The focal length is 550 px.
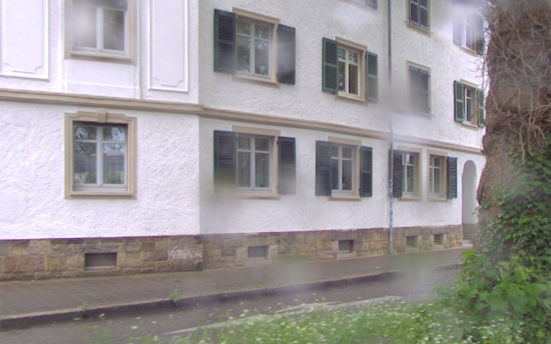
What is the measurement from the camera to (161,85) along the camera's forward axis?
12955mm

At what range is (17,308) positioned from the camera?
330 inches

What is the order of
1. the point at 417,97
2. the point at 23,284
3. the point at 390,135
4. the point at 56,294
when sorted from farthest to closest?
the point at 417,97 → the point at 390,135 → the point at 23,284 → the point at 56,294

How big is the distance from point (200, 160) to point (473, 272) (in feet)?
30.3

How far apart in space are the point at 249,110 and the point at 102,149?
3.84 meters

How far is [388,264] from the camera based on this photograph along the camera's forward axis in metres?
14.0

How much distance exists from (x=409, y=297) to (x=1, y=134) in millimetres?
8850

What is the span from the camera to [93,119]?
40.6 ft

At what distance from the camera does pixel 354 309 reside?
54.0 ft

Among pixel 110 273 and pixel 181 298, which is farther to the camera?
pixel 110 273

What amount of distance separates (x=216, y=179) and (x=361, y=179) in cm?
533

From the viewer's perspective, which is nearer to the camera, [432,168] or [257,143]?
[257,143]

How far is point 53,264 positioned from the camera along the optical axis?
11.7 meters

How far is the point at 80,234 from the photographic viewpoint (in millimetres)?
12057

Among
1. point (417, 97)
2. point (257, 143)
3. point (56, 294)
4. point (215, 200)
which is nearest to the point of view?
point (56, 294)

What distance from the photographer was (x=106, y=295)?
31.7 feet

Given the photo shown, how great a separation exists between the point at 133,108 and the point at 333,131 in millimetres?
6154

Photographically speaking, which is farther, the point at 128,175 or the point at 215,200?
the point at 215,200

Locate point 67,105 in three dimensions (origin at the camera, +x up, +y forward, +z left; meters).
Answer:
(1.40, 12.10, 4.52)

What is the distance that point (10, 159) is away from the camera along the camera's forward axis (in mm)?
11605

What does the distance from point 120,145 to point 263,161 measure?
405 cm

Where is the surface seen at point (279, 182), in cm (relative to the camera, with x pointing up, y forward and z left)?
(-27, 1490, -13)

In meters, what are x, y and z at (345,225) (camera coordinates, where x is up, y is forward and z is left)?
(-1.55, 16.48, -2.12)
